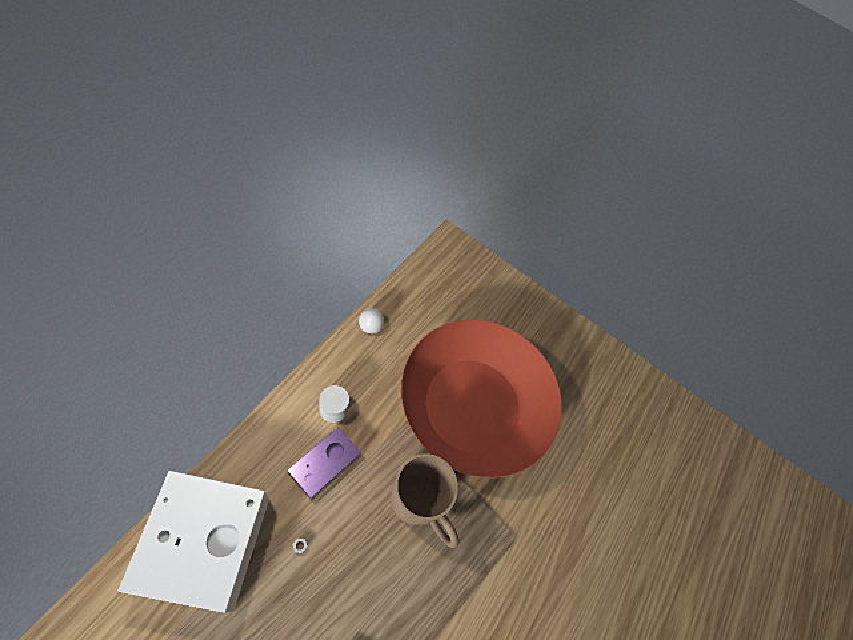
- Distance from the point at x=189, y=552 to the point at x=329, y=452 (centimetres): 20.1 centimetres
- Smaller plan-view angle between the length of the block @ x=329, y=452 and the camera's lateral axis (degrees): 45 degrees
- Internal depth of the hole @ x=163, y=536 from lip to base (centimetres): 1.0 centimetres
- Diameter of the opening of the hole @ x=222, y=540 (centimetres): 3.6 centimetres
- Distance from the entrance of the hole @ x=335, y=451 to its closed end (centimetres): 1.3 centimetres
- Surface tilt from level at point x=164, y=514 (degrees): 0 degrees
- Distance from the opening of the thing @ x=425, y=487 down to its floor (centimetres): 9.1 centimetres
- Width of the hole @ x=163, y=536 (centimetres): 1.3 centimetres
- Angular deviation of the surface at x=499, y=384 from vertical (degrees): 90 degrees
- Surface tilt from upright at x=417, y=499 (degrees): 90 degrees
